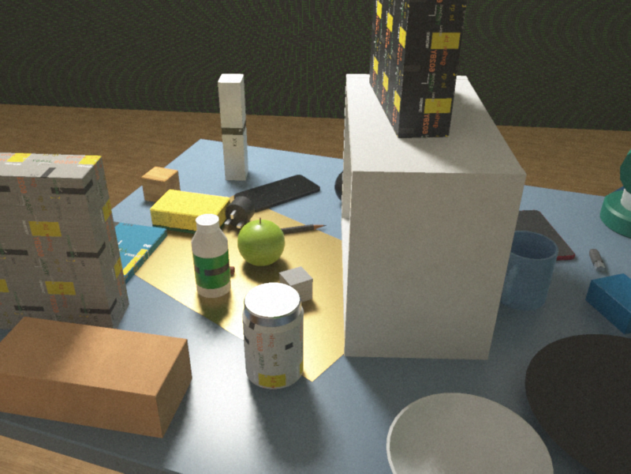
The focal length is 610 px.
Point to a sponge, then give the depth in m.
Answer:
(186, 210), 0.992 m

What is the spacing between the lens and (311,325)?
80.5 cm

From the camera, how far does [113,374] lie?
639mm

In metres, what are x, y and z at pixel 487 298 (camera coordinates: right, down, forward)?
(0.199, 0.071, 0.705)

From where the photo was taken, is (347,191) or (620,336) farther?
(347,191)

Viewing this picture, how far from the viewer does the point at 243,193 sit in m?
1.10

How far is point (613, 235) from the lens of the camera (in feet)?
3.32

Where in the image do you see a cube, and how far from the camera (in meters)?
[159, 182], 1.065 meters

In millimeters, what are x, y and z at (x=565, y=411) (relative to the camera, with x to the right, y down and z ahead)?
(278, 193, 676)

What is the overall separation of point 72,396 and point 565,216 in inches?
32.86

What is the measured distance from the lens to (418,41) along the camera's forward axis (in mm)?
644

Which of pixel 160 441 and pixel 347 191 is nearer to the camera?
pixel 160 441

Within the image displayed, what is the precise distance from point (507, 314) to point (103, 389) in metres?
0.52

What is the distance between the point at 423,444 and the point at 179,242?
0.52 metres

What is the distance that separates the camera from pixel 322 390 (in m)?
0.71

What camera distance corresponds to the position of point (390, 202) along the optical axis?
2.108 feet

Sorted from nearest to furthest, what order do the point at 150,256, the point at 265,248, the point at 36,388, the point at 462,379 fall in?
the point at 36,388 → the point at 462,379 → the point at 265,248 → the point at 150,256

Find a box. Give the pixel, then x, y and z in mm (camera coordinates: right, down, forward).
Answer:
(93, 375), at (-232, 145, 638)

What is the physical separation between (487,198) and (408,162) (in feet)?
0.30

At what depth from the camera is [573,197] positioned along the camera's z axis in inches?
44.16

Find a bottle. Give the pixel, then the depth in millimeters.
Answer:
(210,257), 820 millimeters
